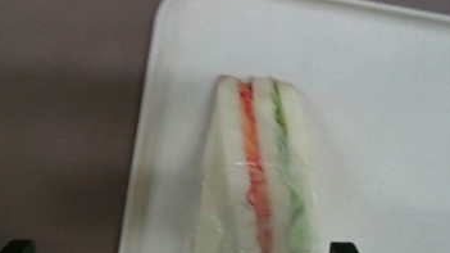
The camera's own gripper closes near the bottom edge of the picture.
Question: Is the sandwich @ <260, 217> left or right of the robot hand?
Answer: right

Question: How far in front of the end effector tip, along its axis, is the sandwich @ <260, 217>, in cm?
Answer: 8.4

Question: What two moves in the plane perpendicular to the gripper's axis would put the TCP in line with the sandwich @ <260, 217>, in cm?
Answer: right by 3.1 / down by 2.7

